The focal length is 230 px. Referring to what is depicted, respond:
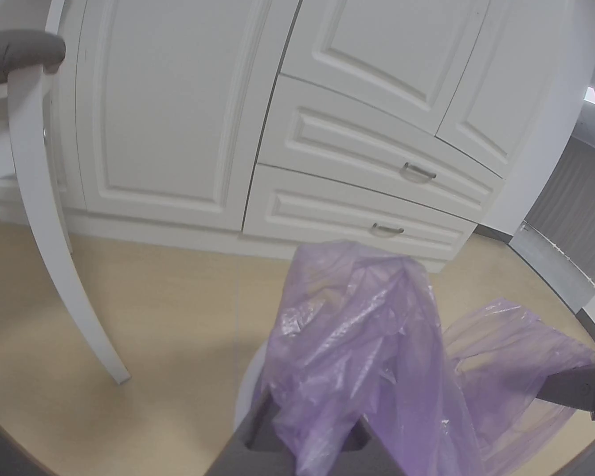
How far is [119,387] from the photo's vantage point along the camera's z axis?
10.75 inches

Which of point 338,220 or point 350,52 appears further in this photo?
point 338,220

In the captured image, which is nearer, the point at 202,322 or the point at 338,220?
the point at 202,322

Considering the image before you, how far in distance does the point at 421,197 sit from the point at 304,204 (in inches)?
13.21

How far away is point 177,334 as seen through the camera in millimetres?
390

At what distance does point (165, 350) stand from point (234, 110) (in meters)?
0.463

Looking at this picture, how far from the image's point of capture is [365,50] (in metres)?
0.362

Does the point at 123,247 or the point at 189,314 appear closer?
the point at 189,314

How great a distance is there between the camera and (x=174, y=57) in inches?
12.54

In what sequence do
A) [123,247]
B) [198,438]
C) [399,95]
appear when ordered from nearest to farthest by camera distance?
[198,438]
[399,95]
[123,247]

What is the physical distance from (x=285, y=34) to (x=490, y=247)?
1.931 meters

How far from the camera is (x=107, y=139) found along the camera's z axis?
1.219ft

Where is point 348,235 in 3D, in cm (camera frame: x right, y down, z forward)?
(14.2, -0.7, 63.7)

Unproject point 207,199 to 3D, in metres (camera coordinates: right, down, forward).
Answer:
(-0.205, -0.088, 0.504)

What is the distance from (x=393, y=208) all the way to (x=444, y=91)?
12.84 inches

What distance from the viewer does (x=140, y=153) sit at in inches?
16.06

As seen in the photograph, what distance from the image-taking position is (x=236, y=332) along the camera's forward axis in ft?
1.425

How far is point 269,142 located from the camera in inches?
17.68

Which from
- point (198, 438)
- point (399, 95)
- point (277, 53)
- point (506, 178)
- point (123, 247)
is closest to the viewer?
point (198, 438)

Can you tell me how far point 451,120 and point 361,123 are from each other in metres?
0.253

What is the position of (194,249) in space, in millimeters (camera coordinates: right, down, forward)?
(-277, 30, 588)

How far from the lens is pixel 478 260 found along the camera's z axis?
1.123m

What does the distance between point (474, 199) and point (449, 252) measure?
23.0cm
